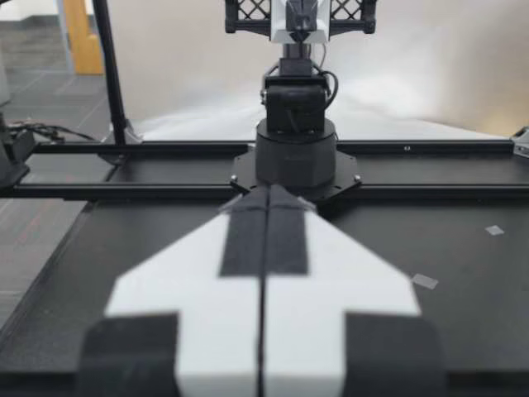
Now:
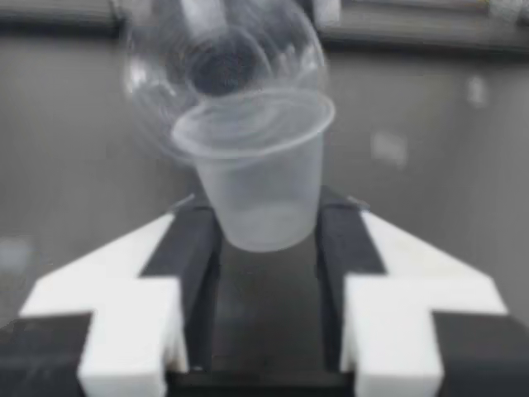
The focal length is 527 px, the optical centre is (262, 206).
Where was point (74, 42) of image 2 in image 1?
[209, 206]
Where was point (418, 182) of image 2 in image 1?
[443, 299]
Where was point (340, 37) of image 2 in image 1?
[391, 191]
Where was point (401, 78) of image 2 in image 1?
[438, 220]
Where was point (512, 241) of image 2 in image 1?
[505, 338]
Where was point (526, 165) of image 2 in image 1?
[525, 283]
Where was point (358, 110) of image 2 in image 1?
[404, 247]
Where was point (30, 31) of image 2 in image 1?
[180, 200]
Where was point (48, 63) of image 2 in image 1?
[194, 223]
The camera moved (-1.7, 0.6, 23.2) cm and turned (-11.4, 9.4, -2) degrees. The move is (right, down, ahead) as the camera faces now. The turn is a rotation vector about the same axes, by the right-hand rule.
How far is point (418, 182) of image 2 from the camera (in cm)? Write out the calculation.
In image 1: (443, 299)
Lens distortion: small
Corrected for the turn = (443, 299) rotated by (11.4, -9.4, 2) degrees = (347, 196)
Parallax in x = 347 - 418 = -71 px
Pixels from centre = 347 - 262 = 85 px
Depth = (focal length * move right - pixels from centre * move ahead) / parallax = (527 * (-1.7) - 85 * 23.2) / (-71) = (-895.9 - 1972) / (-71) = -2867.9 / (-71) = 40.4 cm
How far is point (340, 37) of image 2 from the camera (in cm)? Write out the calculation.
In image 1: (391, 191)
Lens distortion: small
Corrected for the turn = (391, 191) rotated by (11.4, -9.4, 2) degrees = (306, 89)
Parallax in y = 89 - 37 = 52 px
Pixels from centre = 89 - 206 = -117 px
Depth = (focal length * move down - pixels from centre * move ahead) / parallax = (527 * 0.6 - (-117) * 23.2) / 52 = (316.2 - (-2714.4)) / 52 = 3030.6 / 52 = 58.3 cm
